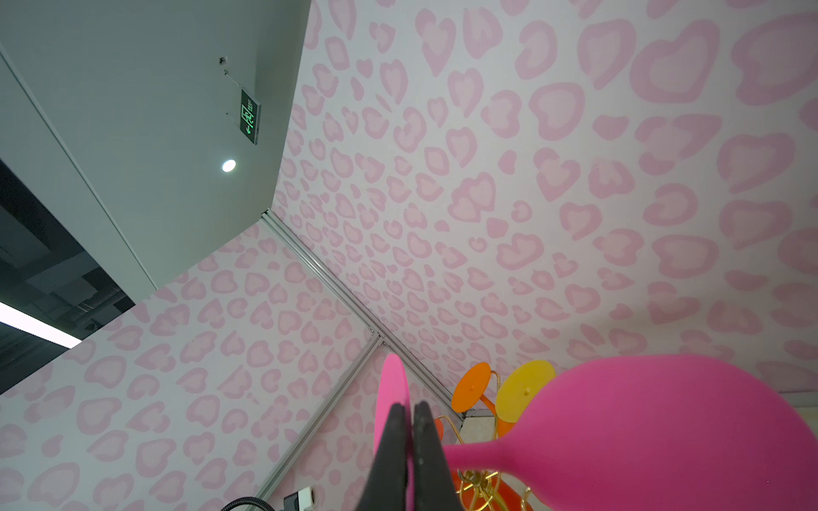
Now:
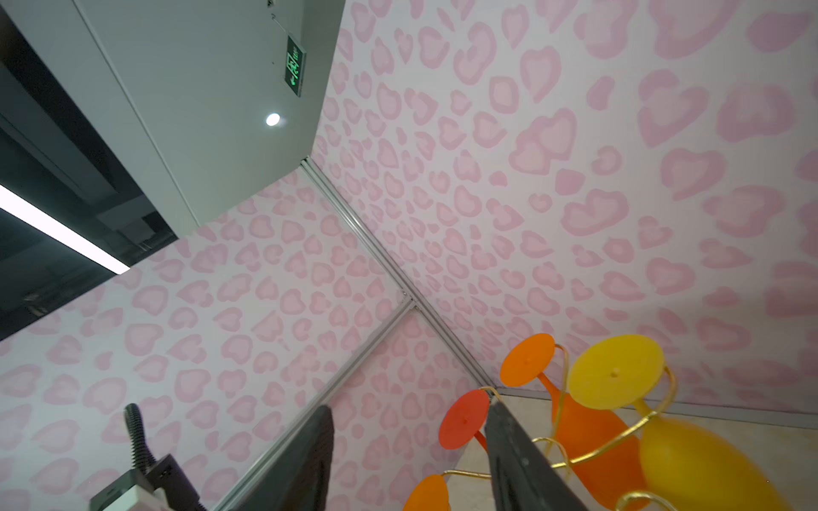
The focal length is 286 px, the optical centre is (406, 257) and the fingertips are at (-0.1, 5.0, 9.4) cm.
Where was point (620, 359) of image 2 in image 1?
[530, 380]
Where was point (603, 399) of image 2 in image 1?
[517, 414]
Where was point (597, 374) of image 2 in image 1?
[516, 394]
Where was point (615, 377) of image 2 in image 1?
[526, 395]
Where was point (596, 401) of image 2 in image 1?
[513, 416]
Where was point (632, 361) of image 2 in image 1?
[537, 381]
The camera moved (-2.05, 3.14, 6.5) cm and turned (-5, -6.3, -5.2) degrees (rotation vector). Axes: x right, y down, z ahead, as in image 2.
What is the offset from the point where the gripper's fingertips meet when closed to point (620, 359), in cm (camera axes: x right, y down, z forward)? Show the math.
Same point in image 1: (530, 380)
Lens distortion: small
Corrected for the turn = (530, 380) rotated by (5, 6.3, 5.2) degrees = (553, 369)
Parallax in x = 553 - 620 = -67 px
Pixels from centre = 553 - 406 = 147 px
Depth = (focal length * move right - pixels from centre * move ahead) / parallax = (286 * (-2.05) - 147 * 6.5) / (-67) = (-586.3 - 955.5) / (-67) = -1541.8 / (-67) = 23.0 cm
Right of the camera: about 17.2 cm
Down from the camera: about 7.7 cm
Offset = (right, down, depth) - fingertips = (17.2, 7.7, 23.0) - (-0.1, 5.0, 9.4) = (17.3, 2.7, 13.6) cm
Between the fingers? no
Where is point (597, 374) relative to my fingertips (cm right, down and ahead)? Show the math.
Same point in image 1: (516, 394)
Lens distortion: small
Corrected for the turn = (516, 394) rotated by (5, 6.3, 5.2) degrees = (536, 381)
Parallax in x = 536 - 597 = -61 px
Pixels from centre = 536 - 406 = 130 px
Depth = (focal length * move right - pixels from centre * move ahead) / parallax = (286 * (-2.05) - 130 * 6.5) / (-61) = (-586.3 - 845) / (-61) = -1431.3 / (-61) = 23.5 cm
Right of the camera: about 15.8 cm
Down from the camera: about 8.9 cm
Offset = (right, down, depth) - fingertips = (15.8, 8.9, 23.5) - (-0.1, 5.0, 9.4) = (15.9, 3.9, 14.1) cm
Between the fingers? no
